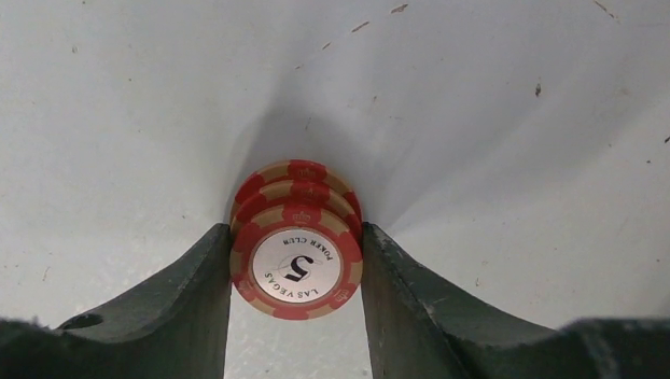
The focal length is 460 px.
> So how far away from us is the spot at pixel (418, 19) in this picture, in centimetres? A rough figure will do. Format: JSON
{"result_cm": 13}
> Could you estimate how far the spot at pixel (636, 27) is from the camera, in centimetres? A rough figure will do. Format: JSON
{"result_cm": 13}
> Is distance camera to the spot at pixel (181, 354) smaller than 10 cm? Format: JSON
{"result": true}
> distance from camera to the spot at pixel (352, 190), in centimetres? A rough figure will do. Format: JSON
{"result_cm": 15}
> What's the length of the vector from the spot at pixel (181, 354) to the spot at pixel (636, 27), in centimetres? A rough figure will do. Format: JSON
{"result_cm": 14}
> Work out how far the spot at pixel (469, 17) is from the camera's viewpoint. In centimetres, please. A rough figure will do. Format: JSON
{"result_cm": 13}
